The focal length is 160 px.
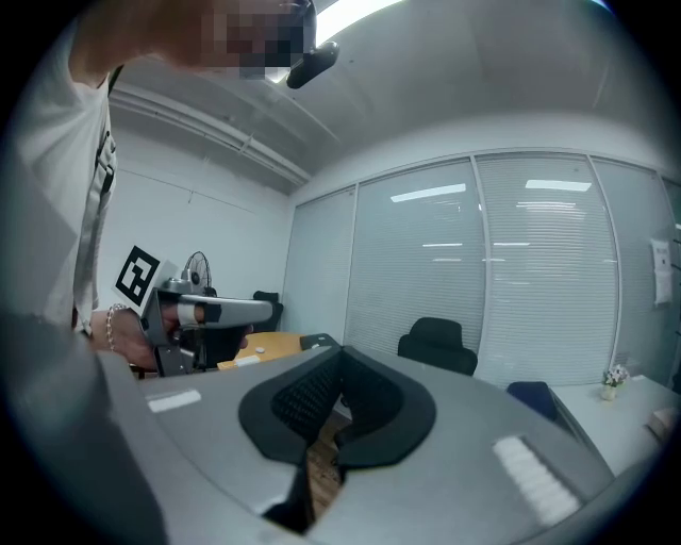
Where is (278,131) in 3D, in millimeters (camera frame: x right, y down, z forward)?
(-1043, -2290, 2043)

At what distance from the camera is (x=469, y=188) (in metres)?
0.915

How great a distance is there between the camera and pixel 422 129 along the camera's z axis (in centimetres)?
115.2

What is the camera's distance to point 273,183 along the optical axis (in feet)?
7.182

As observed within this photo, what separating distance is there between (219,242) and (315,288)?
1319 mm

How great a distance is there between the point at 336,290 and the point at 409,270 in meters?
0.710

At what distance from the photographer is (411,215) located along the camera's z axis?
1.198m

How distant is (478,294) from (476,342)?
306 millimetres

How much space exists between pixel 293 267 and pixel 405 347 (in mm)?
1622

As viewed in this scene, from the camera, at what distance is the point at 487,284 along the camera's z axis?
796 millimetres

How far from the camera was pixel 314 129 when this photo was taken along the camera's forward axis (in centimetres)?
208.1

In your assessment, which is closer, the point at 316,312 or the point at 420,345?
the point at 420,345

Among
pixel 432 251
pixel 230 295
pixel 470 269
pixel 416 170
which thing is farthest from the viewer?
pixel 230 295

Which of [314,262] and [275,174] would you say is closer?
[314,262]

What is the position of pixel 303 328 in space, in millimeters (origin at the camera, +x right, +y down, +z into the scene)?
(-442, 675, 1782)

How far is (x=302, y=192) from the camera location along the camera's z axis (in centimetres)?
221.1

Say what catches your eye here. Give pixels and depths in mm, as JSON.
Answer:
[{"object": "chair", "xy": [438, 344], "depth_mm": 842}]

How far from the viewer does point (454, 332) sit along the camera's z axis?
77.4 cm
